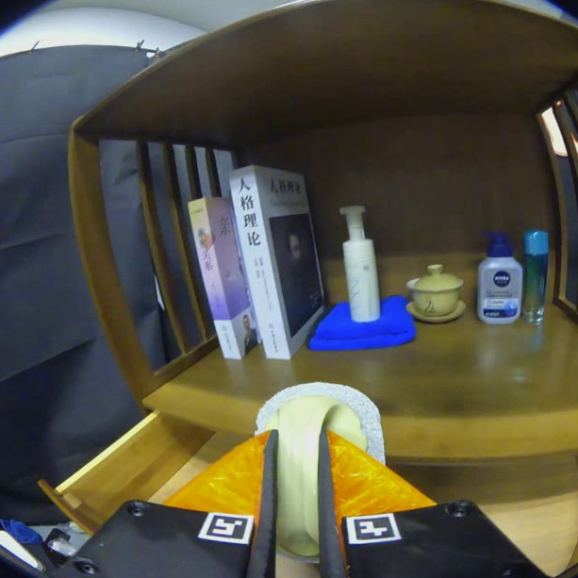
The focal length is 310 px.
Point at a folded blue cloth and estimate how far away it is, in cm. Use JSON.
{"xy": [365, 327], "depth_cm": 38.5}
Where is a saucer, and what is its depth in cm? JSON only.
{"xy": [437, 319], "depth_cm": 39.9}
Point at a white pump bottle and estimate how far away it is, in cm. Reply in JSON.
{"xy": [359, 265], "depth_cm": 41.0}
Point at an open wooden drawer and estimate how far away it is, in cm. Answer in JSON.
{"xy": [123, 472], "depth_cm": 25.2}
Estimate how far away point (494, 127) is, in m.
0.332
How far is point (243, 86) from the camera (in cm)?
24.7
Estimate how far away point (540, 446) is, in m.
0.159
